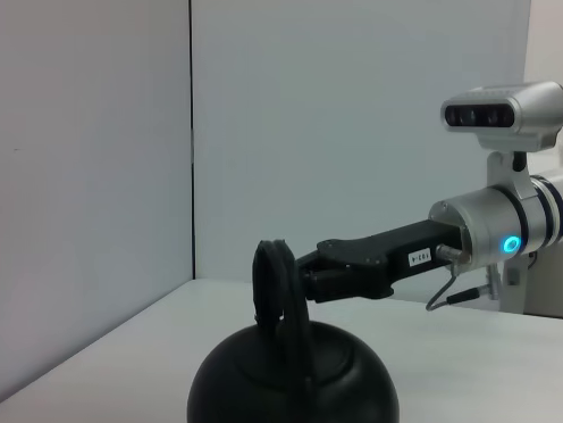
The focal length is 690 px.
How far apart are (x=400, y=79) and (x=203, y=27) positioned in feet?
0.83

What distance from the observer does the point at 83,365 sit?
0.67 m

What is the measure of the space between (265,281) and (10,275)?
0.903ft

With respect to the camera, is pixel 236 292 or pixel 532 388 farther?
pixel 236 292

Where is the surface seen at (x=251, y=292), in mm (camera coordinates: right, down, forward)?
(-39, 105, 889)

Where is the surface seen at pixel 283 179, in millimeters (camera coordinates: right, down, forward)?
(2, -42, 888)

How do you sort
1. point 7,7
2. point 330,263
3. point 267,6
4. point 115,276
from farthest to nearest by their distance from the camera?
point 267,6 → point 115,276 → point 7,7 → point 330,263

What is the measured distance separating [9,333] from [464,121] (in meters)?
0.42

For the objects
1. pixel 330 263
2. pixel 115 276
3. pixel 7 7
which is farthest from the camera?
pixel 115 276

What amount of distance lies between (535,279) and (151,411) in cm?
160.2

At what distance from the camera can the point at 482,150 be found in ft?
2.68

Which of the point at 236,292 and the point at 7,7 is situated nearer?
the point at 7,7

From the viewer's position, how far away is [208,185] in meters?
0.92

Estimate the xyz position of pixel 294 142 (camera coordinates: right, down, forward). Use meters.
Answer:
(0.016, -0.087, 0.875)

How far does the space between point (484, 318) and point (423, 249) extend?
13.58 inches

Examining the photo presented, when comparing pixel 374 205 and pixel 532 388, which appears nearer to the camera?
pixel 532 388

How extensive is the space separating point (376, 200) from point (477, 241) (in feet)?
1.21

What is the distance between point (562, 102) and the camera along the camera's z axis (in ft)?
1.53

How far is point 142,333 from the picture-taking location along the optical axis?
748mm

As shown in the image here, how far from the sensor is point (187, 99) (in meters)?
0.89

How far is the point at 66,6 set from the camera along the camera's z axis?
0.64m

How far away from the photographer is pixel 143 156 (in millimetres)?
793

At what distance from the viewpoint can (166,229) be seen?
859 millimetres
